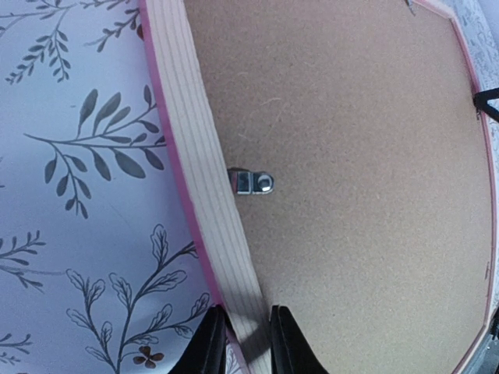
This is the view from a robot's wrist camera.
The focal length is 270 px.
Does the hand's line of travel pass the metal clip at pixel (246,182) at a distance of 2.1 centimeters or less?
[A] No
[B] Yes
A
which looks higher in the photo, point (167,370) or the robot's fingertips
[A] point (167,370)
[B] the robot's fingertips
B
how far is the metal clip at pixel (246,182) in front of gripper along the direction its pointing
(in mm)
28 millimeters
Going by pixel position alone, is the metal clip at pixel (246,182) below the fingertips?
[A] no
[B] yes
A
